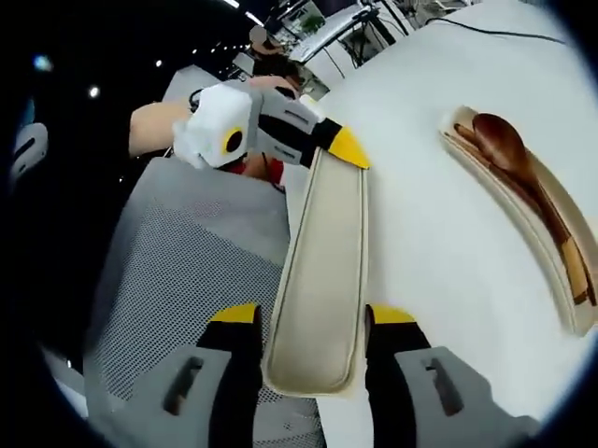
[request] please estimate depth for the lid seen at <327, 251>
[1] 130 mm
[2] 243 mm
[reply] 1
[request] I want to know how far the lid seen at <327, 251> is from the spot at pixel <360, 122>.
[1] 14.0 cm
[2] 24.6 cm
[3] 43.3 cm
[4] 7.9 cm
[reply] 2
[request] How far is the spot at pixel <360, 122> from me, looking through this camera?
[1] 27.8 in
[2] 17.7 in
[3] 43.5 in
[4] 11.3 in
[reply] 4
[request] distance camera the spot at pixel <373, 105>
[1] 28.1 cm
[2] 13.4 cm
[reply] 1
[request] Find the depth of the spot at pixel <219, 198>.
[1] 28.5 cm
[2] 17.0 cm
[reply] 1
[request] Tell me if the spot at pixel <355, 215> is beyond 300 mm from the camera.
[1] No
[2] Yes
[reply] 1
